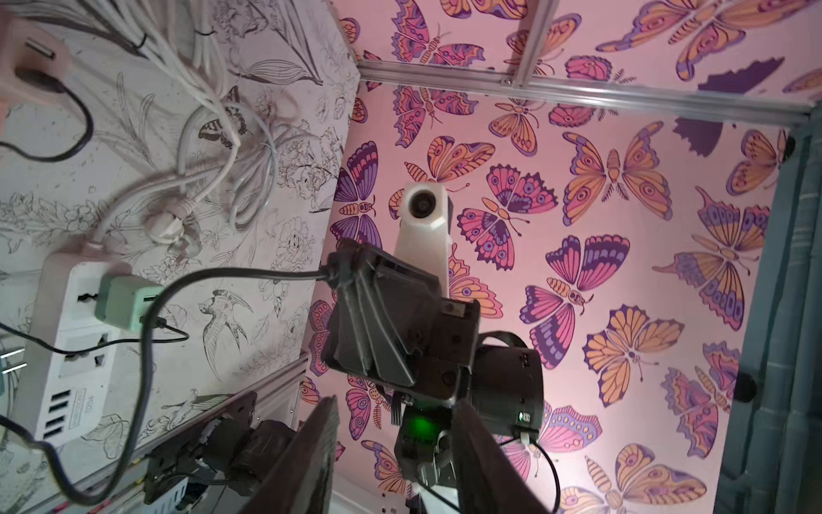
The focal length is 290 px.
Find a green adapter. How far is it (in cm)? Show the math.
Pixel: (126, 295)
Edges: (98, 292), (148, 308)
Size in the image = √((148 − 98)² + (308 − 292)²) = 52 px
Physical size ≈ 4.9 cm
Distance from the camera = focal length × physical size / size in the image = 290 × 4.9 / 52 = 27.3 cm
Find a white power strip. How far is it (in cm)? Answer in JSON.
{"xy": [64, 382], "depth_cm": 25.1}
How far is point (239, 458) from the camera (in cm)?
42.4
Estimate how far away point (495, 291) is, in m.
0.69
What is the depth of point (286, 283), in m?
0.61
